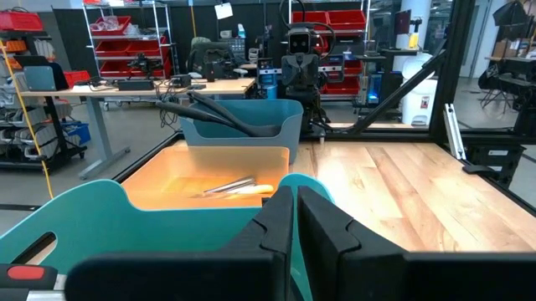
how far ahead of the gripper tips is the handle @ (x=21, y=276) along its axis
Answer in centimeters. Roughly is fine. 5 cm
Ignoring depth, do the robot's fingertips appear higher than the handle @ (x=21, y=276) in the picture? Yes
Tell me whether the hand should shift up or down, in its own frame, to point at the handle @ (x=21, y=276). Down
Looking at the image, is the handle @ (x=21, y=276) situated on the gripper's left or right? Left
